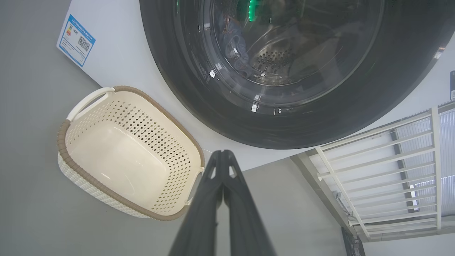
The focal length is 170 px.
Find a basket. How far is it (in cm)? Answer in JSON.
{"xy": [132, 155], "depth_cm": 45.7}
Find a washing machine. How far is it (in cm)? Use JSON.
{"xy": [221, 71], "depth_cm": 37.0}
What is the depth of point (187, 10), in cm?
28.2
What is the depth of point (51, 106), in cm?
35.7
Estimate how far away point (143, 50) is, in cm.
35.2
